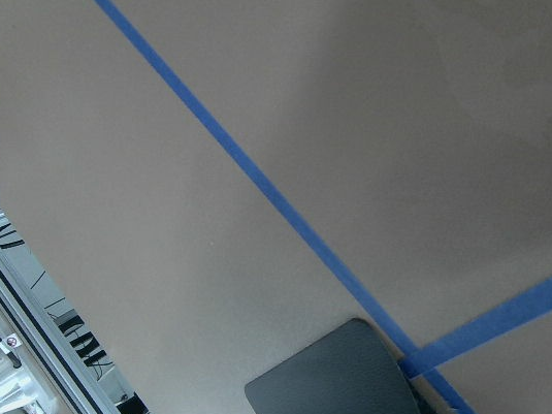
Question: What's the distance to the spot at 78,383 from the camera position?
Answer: About 107.3 cm

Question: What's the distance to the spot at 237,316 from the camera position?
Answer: About 31.7 cm

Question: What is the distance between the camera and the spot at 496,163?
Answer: About 15.6 cm

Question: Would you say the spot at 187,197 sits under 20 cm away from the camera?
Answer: No

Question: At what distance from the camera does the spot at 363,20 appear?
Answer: About 16.8 cm

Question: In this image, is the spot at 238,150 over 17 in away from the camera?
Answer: No

